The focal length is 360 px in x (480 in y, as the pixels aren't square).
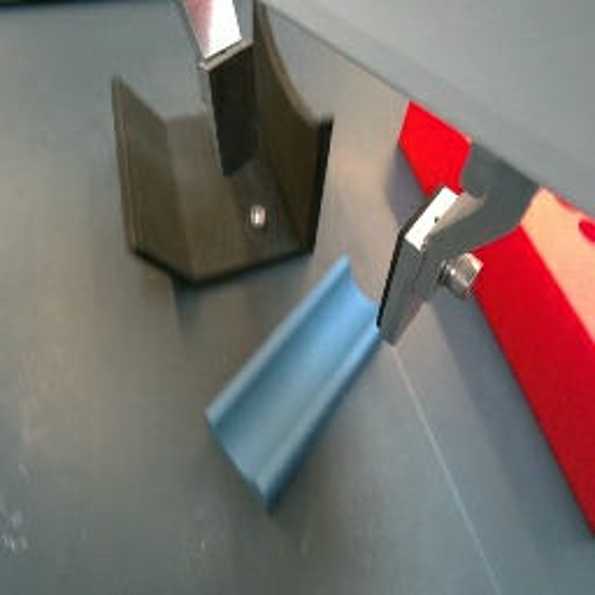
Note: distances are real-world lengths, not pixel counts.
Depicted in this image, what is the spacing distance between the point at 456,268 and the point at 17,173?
10.98 inches

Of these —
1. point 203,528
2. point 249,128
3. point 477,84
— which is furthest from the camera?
point 249,128

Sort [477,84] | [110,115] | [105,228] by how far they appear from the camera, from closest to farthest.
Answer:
1. [477,84]
2. [105,228]
3. [110,115]

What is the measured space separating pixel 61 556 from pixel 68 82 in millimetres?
272

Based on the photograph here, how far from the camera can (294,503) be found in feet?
0.55

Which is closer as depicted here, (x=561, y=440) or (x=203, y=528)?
(x=203, y=528)

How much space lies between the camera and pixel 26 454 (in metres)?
0.17

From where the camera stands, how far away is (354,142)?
29.0 cm

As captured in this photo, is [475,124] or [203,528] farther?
[203,528]

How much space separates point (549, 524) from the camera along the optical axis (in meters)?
0.17

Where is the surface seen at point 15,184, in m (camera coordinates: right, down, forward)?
(-0.185, -0.057, 0.241)

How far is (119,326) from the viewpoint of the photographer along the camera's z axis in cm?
20.0

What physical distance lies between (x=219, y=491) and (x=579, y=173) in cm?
15.8

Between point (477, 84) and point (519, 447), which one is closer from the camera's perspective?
point (477, 84)

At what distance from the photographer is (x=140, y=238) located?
0.18 metres

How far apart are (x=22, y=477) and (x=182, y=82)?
9.74 inches

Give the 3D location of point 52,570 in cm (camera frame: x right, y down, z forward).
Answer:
(-9.8, 8.4, 14.8)

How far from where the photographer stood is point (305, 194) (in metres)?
0.21

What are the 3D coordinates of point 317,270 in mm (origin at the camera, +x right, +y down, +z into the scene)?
(17, -13, 229)

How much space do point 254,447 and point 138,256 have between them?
9.2cm

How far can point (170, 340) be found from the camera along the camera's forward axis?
0.20 meters

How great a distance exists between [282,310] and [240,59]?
102mm

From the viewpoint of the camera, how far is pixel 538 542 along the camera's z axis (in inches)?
6.59
